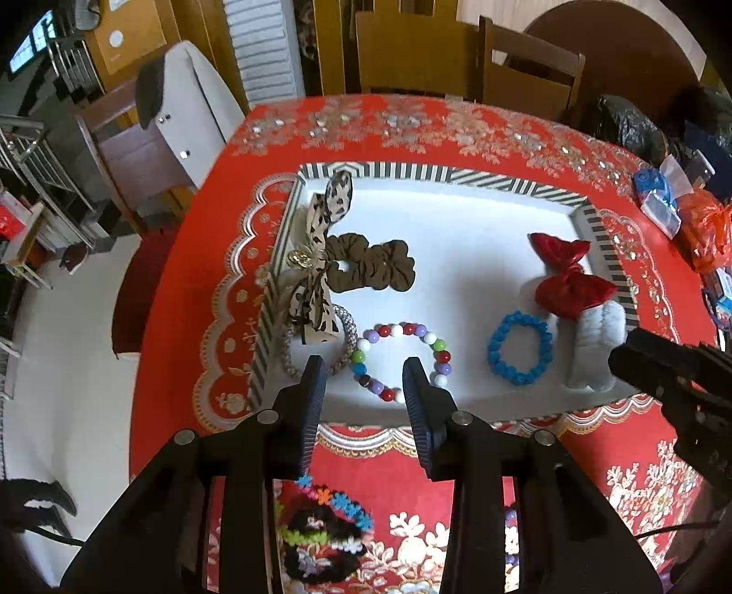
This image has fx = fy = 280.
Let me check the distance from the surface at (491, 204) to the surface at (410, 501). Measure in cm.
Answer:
28.6 centimetres
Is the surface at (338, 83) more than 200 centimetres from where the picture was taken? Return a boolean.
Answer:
false
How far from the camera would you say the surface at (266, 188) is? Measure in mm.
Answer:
291 millimetres
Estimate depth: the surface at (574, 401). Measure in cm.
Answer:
17.8 centimetres
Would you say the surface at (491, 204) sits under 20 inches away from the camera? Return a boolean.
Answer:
true
